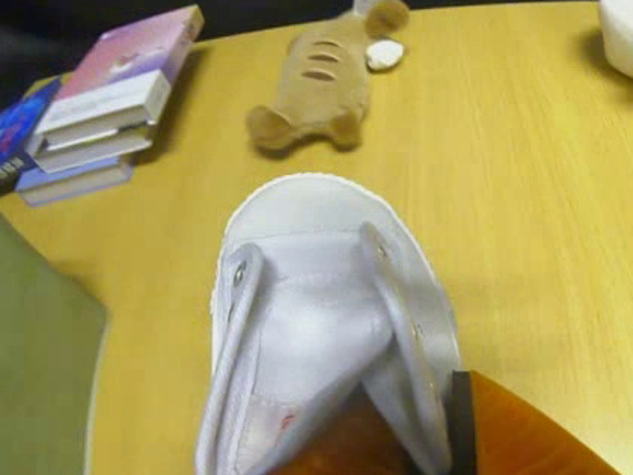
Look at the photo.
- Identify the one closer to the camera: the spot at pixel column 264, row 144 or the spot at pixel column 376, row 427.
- The spot at pixel column 376, row 427
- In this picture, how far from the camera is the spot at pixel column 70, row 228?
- 51.1 centimeters
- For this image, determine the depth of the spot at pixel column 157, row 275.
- 44.0 centimeters
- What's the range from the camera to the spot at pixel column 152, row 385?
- 37.1 centimeters
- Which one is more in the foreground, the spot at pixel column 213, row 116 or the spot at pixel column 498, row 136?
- The spot at pixel column 498, row 136
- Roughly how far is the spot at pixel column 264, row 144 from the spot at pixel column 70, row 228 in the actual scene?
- 25.4 centimeters
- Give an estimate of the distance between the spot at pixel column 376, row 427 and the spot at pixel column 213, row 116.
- 52.2 centimeters
